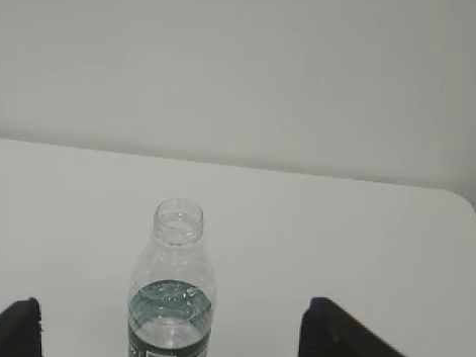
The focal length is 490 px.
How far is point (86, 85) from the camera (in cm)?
59.8
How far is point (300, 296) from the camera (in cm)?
47.2
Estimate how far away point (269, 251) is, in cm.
51.9
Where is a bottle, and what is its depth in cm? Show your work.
Position in the image: (171, 304)
Opposite edges: (128, 295), (215, 295)
Span in pixels = 215 − 128 = 87 px
Actual span ≈ 5.8 cm
Distance = focal length × actual span / span in pixels = 490 × 5.8 / 87 = 32.7 cm
